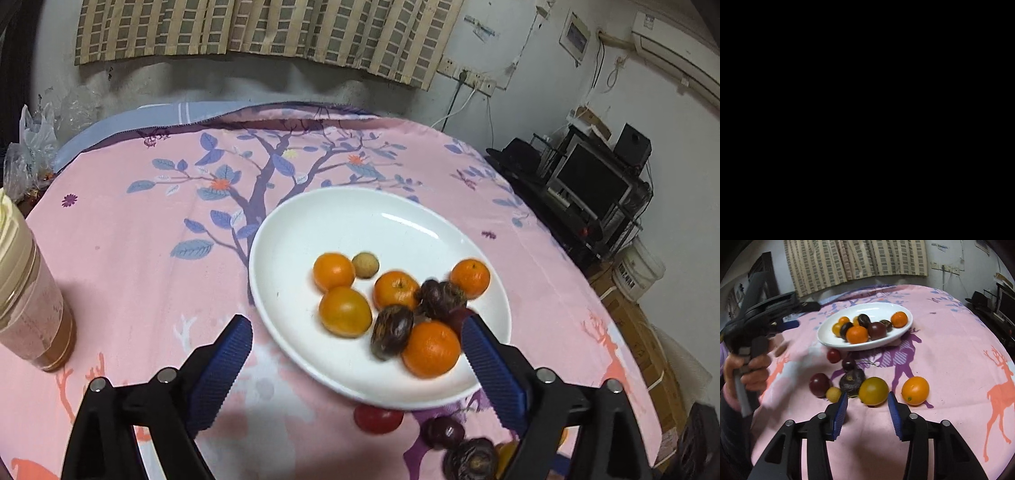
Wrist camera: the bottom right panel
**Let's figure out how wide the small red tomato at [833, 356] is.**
1.2 inches

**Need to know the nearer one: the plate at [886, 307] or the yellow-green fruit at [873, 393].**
the yellow-green fruit

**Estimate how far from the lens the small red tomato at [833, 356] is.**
8.7 inches

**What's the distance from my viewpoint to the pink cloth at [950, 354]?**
7.3 inches

